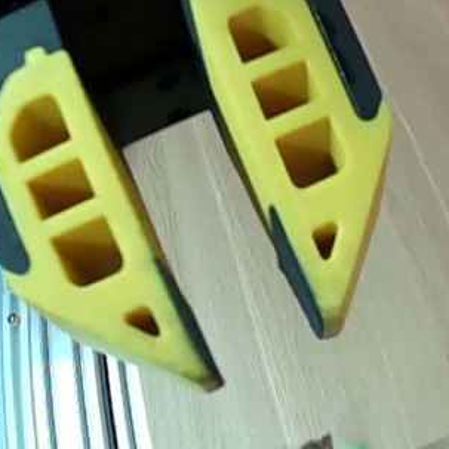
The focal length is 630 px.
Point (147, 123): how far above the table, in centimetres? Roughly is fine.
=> Its height is 33 centimetres.
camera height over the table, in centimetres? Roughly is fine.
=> The camera is at 45 centimetres.
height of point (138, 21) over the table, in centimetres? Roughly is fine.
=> It's 36 centimetres up.
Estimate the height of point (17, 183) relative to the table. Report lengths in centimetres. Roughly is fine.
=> Its height is 37 centimetres.
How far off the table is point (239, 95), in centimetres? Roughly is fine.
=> It's 37 centimetres up.
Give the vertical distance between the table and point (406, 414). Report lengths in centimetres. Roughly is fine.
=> Its height is 0 centimetres.
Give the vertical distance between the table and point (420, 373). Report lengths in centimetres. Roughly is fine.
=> It's 0 centimetres up.
